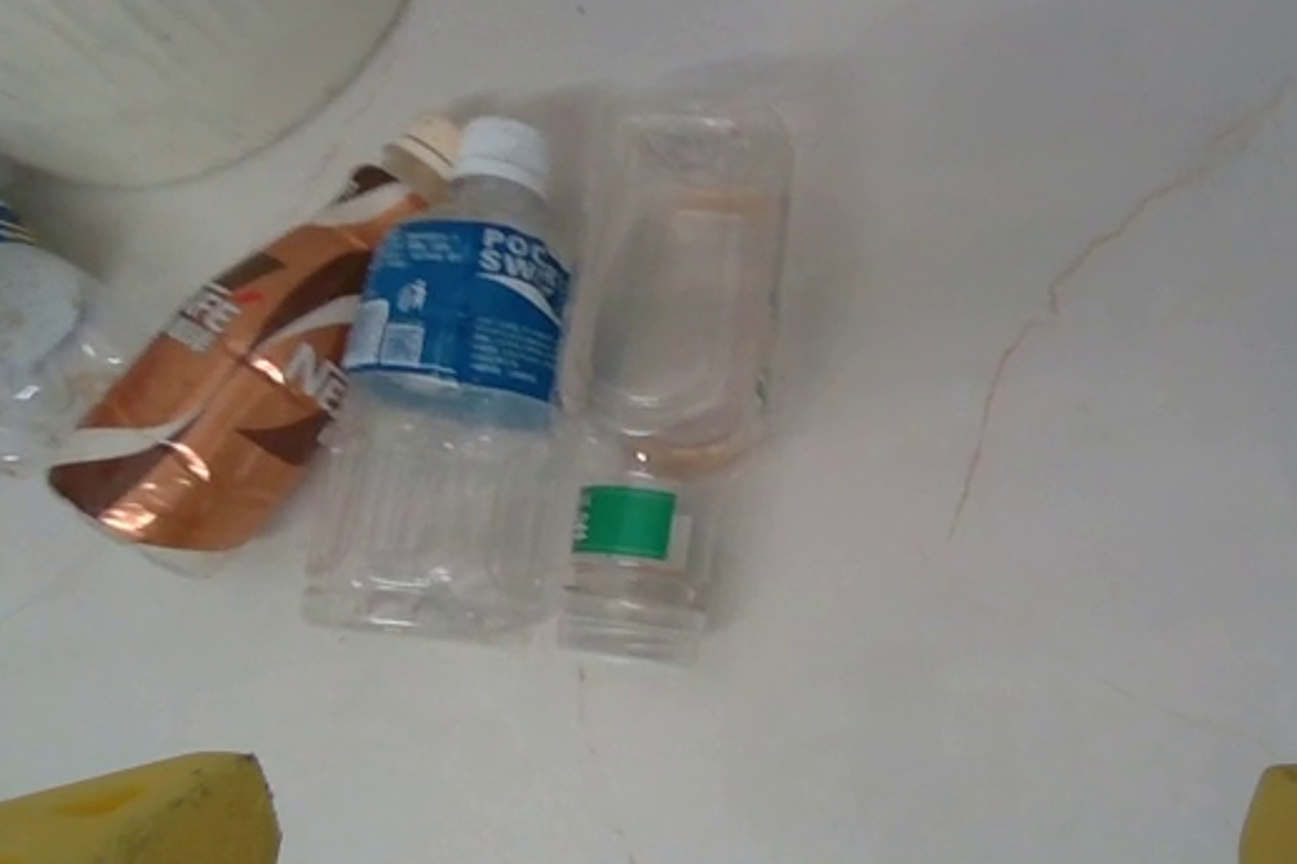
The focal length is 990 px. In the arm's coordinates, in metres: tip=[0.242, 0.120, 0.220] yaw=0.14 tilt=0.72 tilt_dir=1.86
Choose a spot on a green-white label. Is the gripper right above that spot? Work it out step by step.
Green-white label: at (629, 522)
Spot straight below the gripper: (847, 735)
Offset right in the picture ≈ -0.056 m
Offset up in the picture ≈ 0.056 m
Picture right, in the arm's axes = (cos(yaw), sin(yaw)) = (cos(0.14), sin(0.14)) = (0.990, 0.140)
Picture up, in the arm's axes = (-sin(yaw), cos(yaw)) = (-0.140, 0.990)
Move = offset right × picture right + offset up × picture up = -0.056 × (0.990, 0.140) + 0.056 × (-0.140, 0.990) = (-0.063, 0.048) m
Target = tip + move = (0.242, 0.120) + (-0.063, 0.048) = (0.179, 0.168) m
Distance to move = √((-0.063)² + 0.048²) = 0.079 m
Lined up (within 0.02 m)? 0.079 ≥ 0.02, so no
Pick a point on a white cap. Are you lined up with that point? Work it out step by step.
White cap: at (502, 146)
Spot straight below the gripper: (847, 735)
Offset right in the picture ≈ -0.100 m
Offset up in the picture ≈ 0.174 m
Picture right, in the arm's axes = (cos(yaw), sin(yaw)) = (cos(0.14), sin(0.14)) = (0.990, 0.140)
Picture up, in the arm's axes = (-sin(yaw), cos(yaw)) = (-0.140, 0.990)
Move = offset right × picture right + offset up × picture up = -0.100 × (0.990, 0.140) + 0.174 × (-0.140, 0.990) = (-0.123, 0.158) m
Target = tip + move = (0.242, 0.120) + (-0.123, 0.158) = (0.119, 0.278) m
Distance to move = √((-0.123)² + 0.158²) = 0.200 m
Lined up (within 0.02 m)? 0.200 ≥ 0.02, so no
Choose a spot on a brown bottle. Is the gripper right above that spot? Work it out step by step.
Brown bottle: at (194, 447)
Spot straight below the gripper: (847, 735)
Offset right in the picture ≈ -0.182 m
Offset up in the picture ≈ 0.079 m
Picture right, in the arm's axes = (cos(yaw), sin(yaw)) = (cos(0.14), sin(0.14)) = (0.990, 0.140)
Picture up, in the arm's axes = (-sin(yaw), cos(yaw)) = (-0.140, 0.990)
Move = offset right × picture right + offset up × picture up = -0.182 × (0.990, 0.140) + 0.079 × (-0.140, 0.990) = (-0.191, 0.053) m
Target = tip + move = (0.242, 0.120) + (-0.191, 0.053) = (0.051, 0.173) m
Distance to move = √((-0.191)² + 0.053²) = 0.198 m
Lined up (within 0.02 m)? 0.198 ≥ 0.02, so no
